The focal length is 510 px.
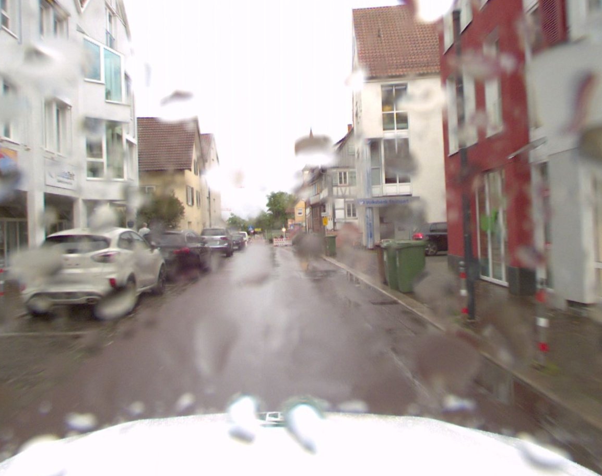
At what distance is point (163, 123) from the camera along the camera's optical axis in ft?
138

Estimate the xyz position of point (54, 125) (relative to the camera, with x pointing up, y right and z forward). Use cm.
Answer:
(425, -950, 1871)

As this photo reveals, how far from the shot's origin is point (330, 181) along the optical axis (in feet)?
140

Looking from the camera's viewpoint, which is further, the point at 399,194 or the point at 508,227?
the point at 399,194

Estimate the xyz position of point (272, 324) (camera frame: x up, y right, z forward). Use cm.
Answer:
(-127, -45, 764)

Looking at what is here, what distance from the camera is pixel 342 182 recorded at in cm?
4273

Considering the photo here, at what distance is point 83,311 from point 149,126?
3626 cm

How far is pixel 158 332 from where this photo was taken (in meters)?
7.17

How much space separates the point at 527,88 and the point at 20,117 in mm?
15487

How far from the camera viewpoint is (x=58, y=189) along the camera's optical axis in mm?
18975

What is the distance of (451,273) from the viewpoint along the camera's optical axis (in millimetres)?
13746

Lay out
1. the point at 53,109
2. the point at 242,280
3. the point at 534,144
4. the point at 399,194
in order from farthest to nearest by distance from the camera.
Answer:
the point at 399,194, the point at 53,109, the point at 242,280, the point at 534,144

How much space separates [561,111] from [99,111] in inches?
764

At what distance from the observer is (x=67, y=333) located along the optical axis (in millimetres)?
8074

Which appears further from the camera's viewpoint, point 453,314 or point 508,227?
point 508,227

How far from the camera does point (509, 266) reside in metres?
9.95

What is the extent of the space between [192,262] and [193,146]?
90.2 feet

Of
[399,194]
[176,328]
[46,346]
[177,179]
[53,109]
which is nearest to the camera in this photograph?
[176,328]

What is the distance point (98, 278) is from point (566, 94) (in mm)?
7732

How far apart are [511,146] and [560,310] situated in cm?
322

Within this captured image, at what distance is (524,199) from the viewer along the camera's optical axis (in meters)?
9.66

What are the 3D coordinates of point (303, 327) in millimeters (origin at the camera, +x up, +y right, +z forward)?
(-1267, 3, 7411)

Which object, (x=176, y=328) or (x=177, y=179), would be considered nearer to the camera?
(x=176, y=328)
